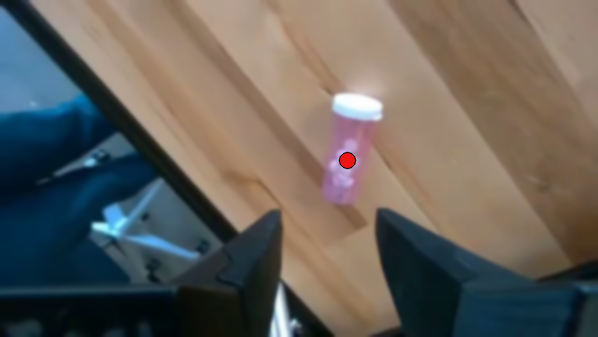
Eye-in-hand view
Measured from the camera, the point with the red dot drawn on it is 7.5in away.
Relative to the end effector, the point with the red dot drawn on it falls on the right.
